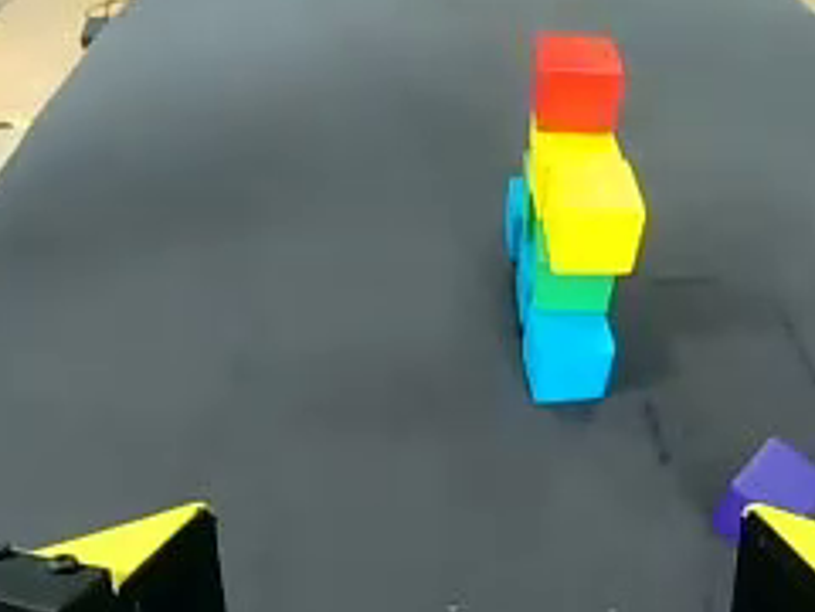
the red cube located at (575, 66) width: 0.033 meters
farther one between the small matte blue cube located at (568, 348) and the purple cube located at (779, 477): the small matte blue cube
width across the small matte blue cube located at (568, 348): 0.035 meters
